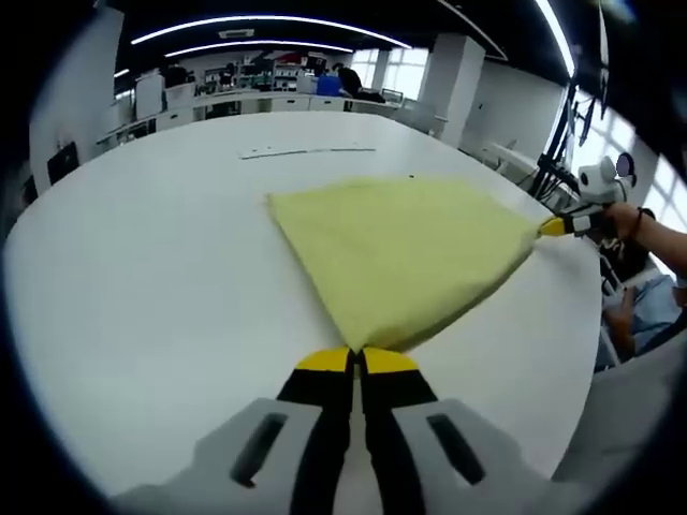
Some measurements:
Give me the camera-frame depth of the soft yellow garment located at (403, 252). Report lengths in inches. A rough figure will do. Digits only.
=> 8
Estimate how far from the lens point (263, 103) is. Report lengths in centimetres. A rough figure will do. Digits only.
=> 194
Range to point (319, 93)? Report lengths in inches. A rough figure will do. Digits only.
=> 82
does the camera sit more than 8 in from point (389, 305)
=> no
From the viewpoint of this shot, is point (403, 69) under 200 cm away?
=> no
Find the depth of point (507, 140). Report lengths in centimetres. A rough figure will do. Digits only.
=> 341
